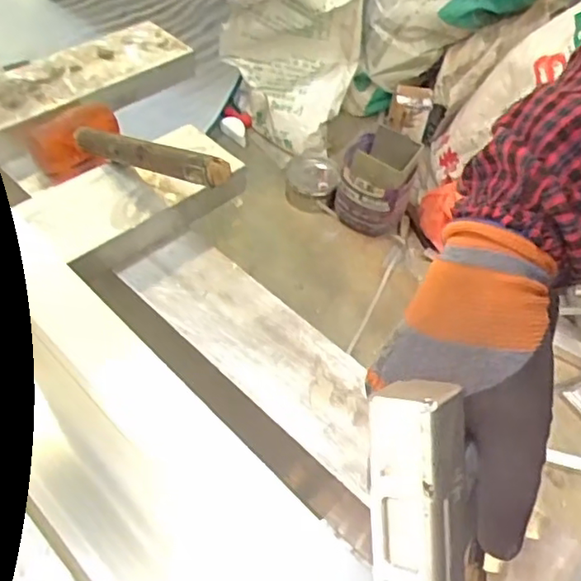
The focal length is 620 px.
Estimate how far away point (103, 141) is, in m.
0.615
